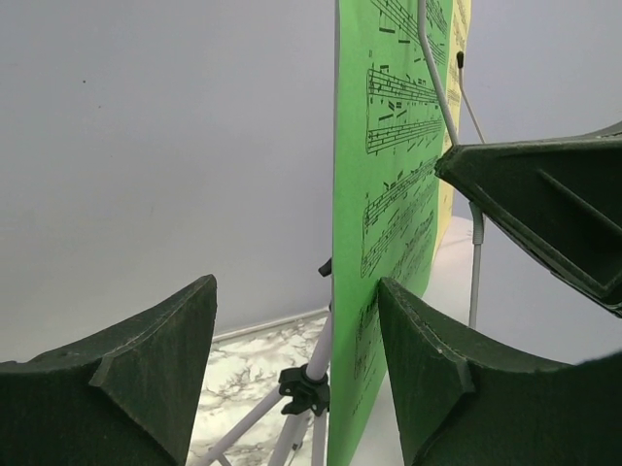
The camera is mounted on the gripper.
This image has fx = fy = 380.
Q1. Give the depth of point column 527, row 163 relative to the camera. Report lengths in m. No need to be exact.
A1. About 0.15 metres.

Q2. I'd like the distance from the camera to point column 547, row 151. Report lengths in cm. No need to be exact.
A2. About 15 centimetres.

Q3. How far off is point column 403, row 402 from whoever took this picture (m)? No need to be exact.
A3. About 0.11 metres.

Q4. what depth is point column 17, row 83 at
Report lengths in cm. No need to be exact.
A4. About 41 centimetres.

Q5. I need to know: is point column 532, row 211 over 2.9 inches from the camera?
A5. Yes.

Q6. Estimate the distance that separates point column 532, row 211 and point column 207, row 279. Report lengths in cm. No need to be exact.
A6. About 13 centimetres.

